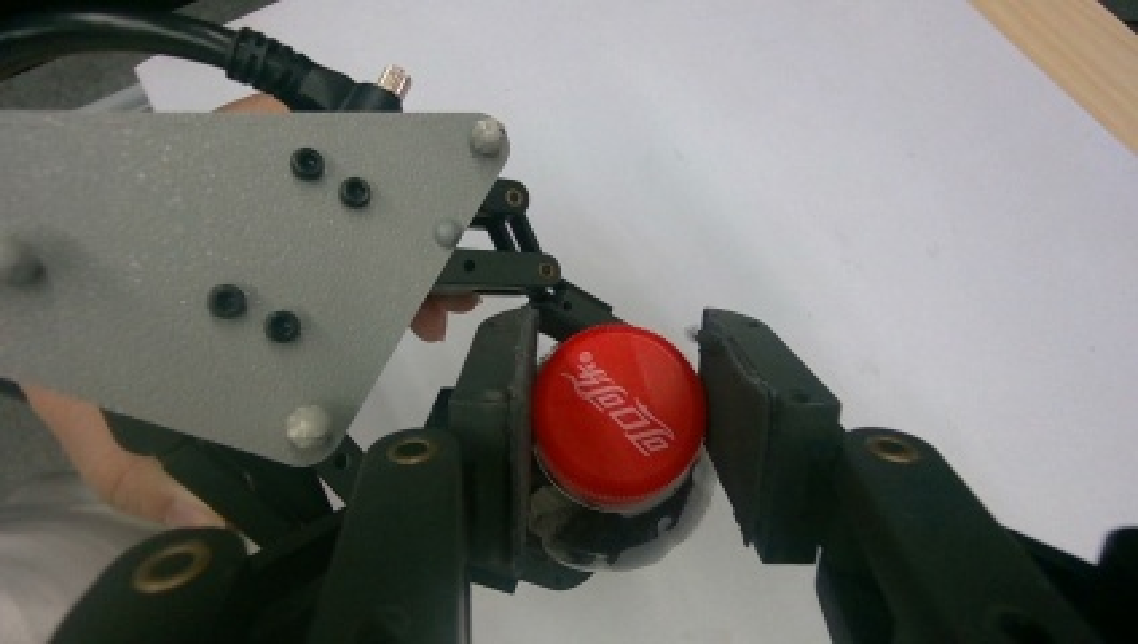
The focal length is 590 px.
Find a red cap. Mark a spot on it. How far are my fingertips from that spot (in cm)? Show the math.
Where the fingertips would meet: pixel (614, 355), depth ≈ 11.2 cm
Red cap: pixel (618, 411), depth ≈ 10.8 cm
Ahead = object depth - fingertip depth = 10.8 - 11.2 = -0.4 cm
Right of the fingertips ≈ 0.1 cm
Down from the fingertips ≈ 1.0 cm
Distance = √(ahead² + right² + down²) = √((-0.4)² + 0.1² + 1.0²) = 1.1 cm
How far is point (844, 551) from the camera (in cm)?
8.6
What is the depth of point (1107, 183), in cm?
33.8
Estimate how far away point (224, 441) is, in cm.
6.1
